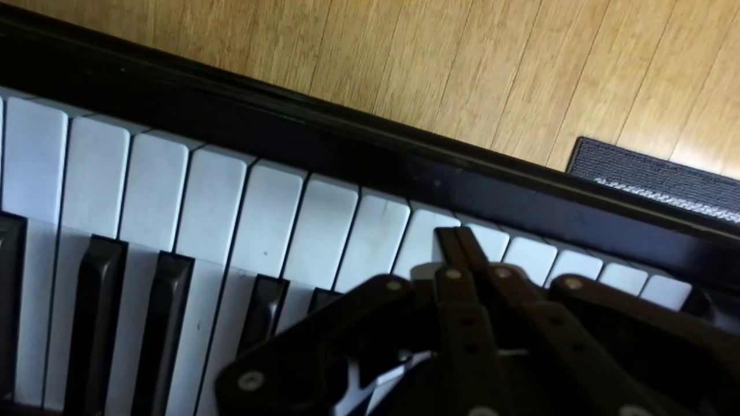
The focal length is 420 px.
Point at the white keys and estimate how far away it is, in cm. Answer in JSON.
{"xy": [320, 231], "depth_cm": 18.5}
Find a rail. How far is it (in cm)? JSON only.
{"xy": [370, 156], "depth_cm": 19.2}
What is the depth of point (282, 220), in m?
0.183
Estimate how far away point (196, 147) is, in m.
0.176
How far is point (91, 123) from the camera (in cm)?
16.7
